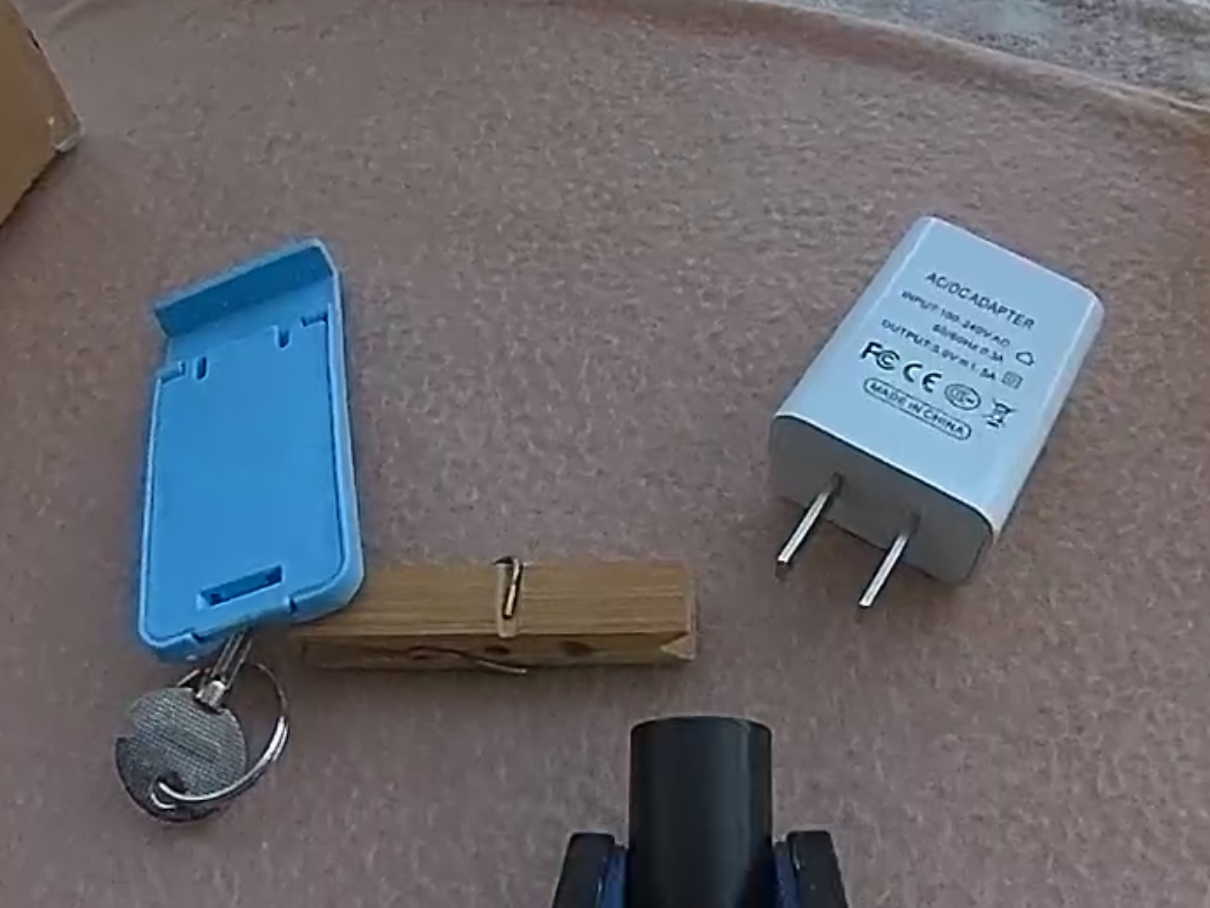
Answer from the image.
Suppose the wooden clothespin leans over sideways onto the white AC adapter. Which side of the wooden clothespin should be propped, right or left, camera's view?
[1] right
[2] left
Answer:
[1] right
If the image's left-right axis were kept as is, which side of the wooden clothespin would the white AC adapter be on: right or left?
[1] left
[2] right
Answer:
[2] right
